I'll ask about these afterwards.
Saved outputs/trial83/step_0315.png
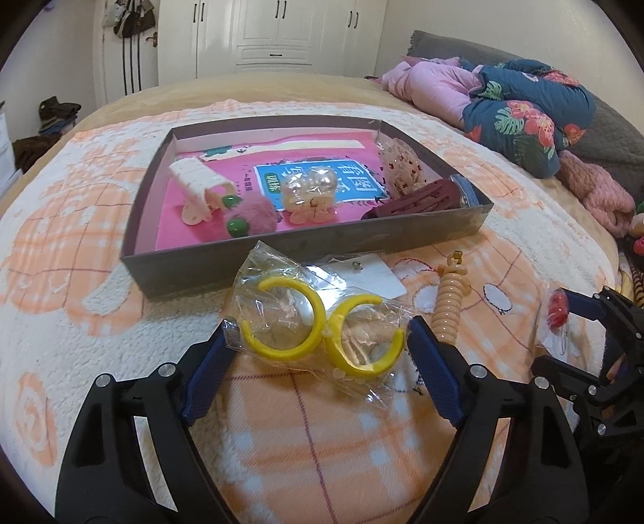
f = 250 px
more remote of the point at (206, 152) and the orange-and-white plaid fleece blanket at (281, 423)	The point at (206, 152)
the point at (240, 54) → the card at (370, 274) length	263.6 cm
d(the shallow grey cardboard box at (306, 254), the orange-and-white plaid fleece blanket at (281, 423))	9.2 cm
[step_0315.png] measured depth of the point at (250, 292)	9.9 cm
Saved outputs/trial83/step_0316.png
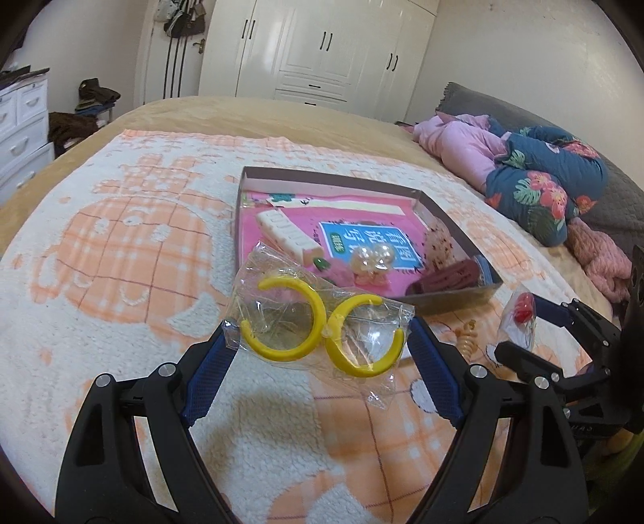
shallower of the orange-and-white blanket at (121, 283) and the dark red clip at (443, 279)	The orange-and-white blanket
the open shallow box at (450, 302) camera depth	22.6 cm
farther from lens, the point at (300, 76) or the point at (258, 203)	The point at (300, 76)
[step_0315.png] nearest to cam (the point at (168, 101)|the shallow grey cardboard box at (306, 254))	The shallow grey cardboard box at (306, 254)
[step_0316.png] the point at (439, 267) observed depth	26.4 cm
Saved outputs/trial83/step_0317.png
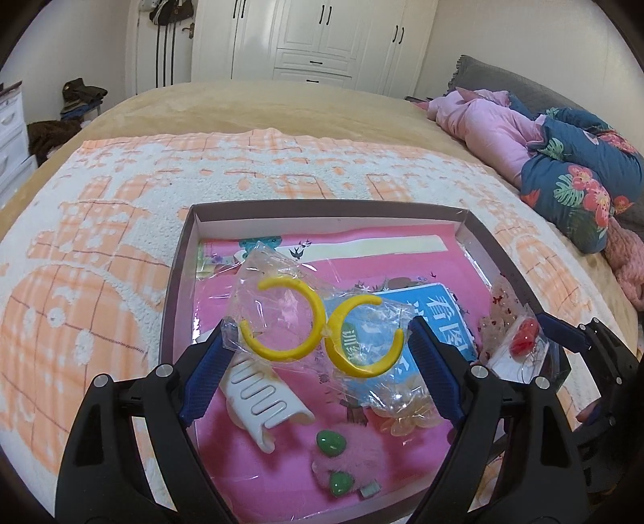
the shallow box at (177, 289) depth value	13.5 cm
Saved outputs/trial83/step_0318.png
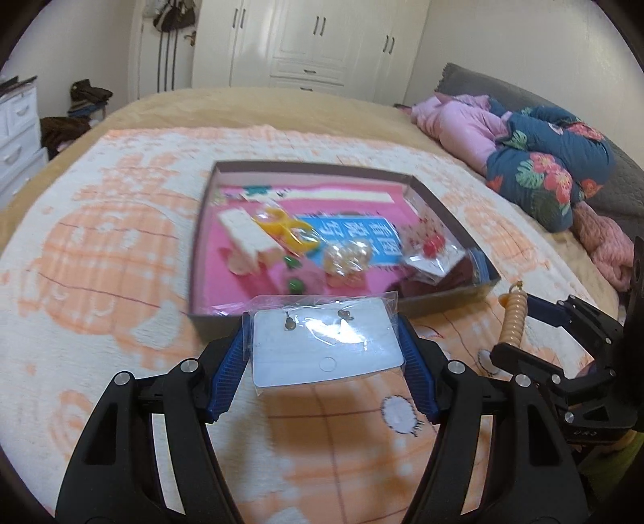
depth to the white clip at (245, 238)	18.8 cm
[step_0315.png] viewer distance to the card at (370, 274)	14.8 cm
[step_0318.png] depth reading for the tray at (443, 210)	31.6 cm
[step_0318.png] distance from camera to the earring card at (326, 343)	10.2 cm
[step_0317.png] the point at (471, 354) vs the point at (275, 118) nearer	The point at (471, 354)
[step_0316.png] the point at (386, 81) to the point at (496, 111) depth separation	97.2 cm
